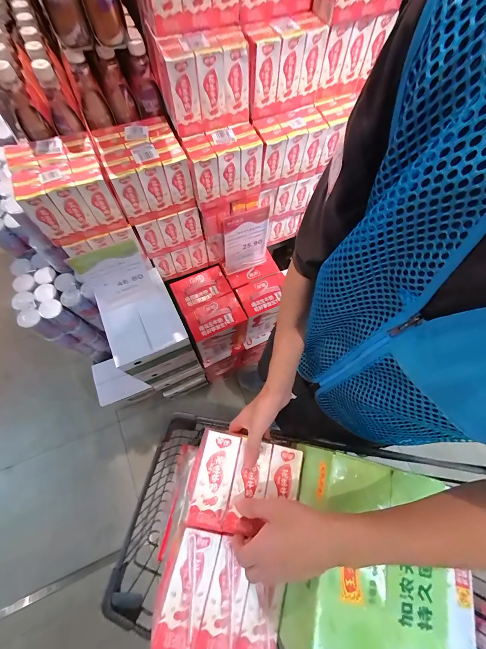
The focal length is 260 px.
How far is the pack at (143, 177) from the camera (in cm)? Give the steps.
Endpoints: (128, 124), (158, 217)
Actual size ≈ 23.0 cm
Apparent size = √((158 - 128)² + (217 - 124)²) = 98 px
Distance from the camera = focal length × actual size / apparent size = 260 × 23.0 / 98 = 61.0 cm
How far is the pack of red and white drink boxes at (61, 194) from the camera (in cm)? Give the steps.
Endpoints: (38, 141), (87, 252)
Actual size ≈ 26.6 cm
Apparent size = √((87 - 38)² + (252 - 141)²) = 121 px
Distance from the camera = focal length × actual size / apparent size = 260 × 26.6 / 121 = 57.2 cm
